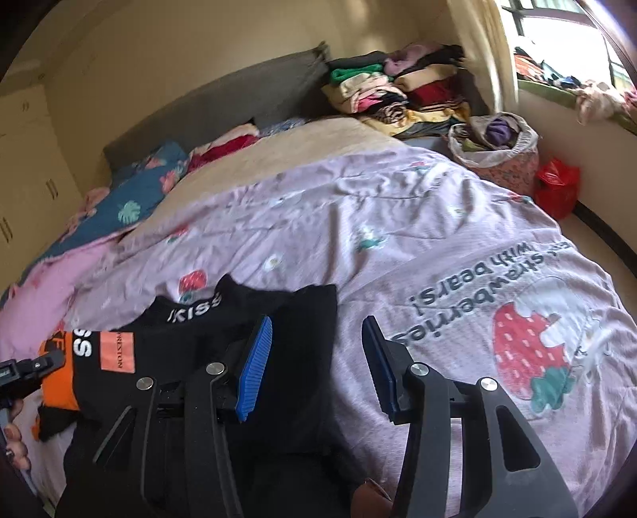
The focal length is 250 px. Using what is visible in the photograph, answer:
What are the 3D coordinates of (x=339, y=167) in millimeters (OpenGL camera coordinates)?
(54, 224, -552)

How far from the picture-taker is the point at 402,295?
24.2 cm

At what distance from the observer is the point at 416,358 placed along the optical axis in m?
0.19

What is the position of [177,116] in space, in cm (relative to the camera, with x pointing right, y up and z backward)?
(-114.4, 119.0, -150.1)

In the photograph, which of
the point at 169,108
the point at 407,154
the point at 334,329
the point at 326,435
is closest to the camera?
the point at 326,435

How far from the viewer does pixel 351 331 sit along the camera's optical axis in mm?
230

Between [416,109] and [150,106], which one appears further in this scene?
[150,106]

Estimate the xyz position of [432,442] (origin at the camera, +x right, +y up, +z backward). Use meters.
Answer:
(0.029, -0.045, -0.043)

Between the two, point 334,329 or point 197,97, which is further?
point 197,97

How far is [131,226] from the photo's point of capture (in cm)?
83.0

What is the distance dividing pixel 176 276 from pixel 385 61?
1671 mm

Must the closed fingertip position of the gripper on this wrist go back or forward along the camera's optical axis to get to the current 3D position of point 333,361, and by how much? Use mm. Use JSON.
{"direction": "forward", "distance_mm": 79}

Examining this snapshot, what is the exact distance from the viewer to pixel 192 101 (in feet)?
4.83

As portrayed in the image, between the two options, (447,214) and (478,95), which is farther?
(478,95)

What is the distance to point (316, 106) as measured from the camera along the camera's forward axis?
1.61 m

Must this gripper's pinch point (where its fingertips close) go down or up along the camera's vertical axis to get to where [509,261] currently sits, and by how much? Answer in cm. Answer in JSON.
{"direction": "up", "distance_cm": 3.7}

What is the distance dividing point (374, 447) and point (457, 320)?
0.14 m

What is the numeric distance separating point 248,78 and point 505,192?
6.329ft

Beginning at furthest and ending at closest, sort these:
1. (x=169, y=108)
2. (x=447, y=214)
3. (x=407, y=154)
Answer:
1. (x=169, y=108)
2. (x=407, y=154)
3. (x=447, y=214)

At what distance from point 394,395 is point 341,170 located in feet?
1.76

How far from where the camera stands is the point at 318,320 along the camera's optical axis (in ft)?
0.75

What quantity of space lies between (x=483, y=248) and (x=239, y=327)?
303mm

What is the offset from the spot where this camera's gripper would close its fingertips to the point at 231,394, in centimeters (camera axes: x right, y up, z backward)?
(-2.9, -0.7, 6.2)

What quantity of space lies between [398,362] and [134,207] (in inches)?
45.97

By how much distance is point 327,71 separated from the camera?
146.3 cm

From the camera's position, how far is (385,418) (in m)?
0.15

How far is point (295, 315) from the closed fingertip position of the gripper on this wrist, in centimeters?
11.5
